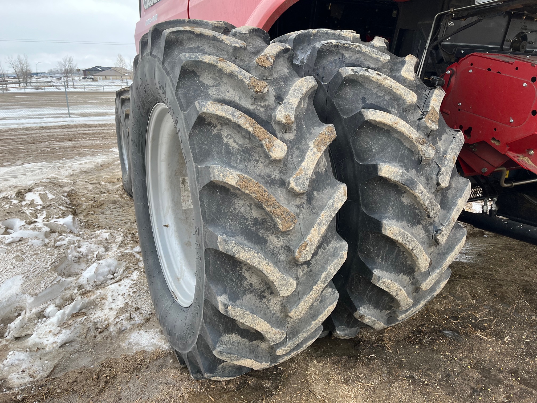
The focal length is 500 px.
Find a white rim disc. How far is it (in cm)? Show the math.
Position in the image: (171, 205)
Edges: (158, 103), (184, 306)
Size in pixels = sqrt((184 - 158)^2 + (306 - 103)^2) = 205 px
Real size: about 107.0 cm
Depth = focal length * real size / size in pixels = 500 * 107.0 / 205 = 261.0 cm
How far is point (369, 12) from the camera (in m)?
2.732
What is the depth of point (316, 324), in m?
1.844
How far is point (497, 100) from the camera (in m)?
2.047
